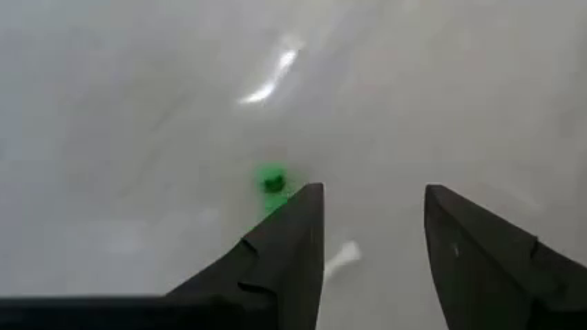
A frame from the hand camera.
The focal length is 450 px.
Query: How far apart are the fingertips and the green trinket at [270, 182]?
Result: 8.3 cm
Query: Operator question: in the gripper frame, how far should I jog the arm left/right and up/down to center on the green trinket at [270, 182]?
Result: left: 3.7 cm, down: 3.0 cm
